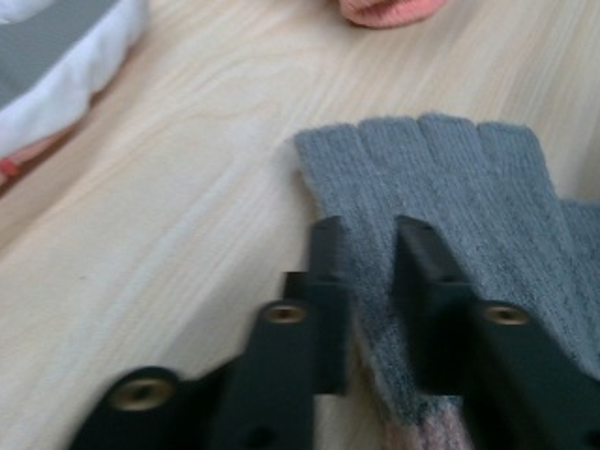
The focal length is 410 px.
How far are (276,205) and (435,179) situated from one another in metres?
0.06

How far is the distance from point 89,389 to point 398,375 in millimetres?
83

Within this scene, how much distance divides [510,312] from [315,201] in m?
0.08

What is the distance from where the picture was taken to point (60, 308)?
0.402ft

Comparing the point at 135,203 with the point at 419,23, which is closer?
the point at 135,203

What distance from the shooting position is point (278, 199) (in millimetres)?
146

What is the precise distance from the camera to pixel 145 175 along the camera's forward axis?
144 mm

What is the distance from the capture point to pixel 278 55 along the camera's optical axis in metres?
0.18

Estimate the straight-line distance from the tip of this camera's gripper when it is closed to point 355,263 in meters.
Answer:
0.005

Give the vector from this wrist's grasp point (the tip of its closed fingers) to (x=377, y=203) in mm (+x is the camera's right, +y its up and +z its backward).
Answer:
(6, 14, -17)

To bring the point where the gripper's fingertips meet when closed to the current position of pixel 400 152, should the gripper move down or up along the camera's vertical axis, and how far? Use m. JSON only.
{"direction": "up", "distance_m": 0.034}

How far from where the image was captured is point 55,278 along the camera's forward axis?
0.13m

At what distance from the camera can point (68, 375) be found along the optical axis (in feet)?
0.38

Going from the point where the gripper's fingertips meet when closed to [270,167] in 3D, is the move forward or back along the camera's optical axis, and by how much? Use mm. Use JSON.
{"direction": "forward", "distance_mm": 39}

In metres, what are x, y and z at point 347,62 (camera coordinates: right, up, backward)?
(0.021, 0.072, -0.179)

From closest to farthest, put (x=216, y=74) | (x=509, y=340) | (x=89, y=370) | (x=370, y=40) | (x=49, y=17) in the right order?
(x=509, y=340) → (x=89, y=370) → (x=49, y=17) → (x=216, y=74) → (x=370, y=40)

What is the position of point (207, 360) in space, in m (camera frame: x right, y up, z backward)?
(-0.027, -0.040, -0.121)

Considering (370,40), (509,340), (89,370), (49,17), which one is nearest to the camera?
(509,340)

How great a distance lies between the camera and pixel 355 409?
11.6cm

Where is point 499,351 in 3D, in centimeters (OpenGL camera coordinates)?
(3.0, -1.9, -5.9)

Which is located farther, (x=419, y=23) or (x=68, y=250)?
(x=419, y=23)

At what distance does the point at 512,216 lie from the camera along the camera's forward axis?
0.13m

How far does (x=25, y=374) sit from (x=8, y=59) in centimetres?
9.1

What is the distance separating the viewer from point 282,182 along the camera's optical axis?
14.9cm

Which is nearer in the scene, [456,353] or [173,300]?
[456,353]

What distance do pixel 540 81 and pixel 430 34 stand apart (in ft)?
0.20

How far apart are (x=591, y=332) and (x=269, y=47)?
0.16 m
